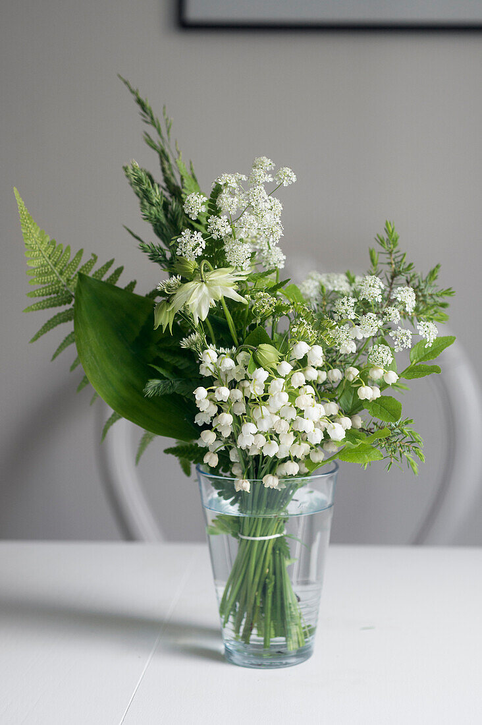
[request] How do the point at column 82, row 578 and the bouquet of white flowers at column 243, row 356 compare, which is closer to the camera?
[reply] bouquet of white flowers at column 243, row 356
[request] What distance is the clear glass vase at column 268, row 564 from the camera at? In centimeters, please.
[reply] 62.2
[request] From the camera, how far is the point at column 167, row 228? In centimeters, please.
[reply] 63.6
